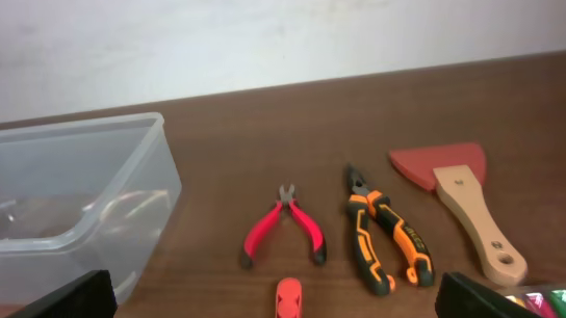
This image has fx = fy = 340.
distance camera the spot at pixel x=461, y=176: 32.8 cm.
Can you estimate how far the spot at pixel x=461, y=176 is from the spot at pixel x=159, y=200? 30.4 cm.
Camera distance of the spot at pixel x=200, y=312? 27.4 cm.
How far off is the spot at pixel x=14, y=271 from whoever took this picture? 25.9 cm.
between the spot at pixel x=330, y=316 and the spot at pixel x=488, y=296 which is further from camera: The spot at pixel x=330, y=316.
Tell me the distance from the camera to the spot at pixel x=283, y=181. 39.7 cm.
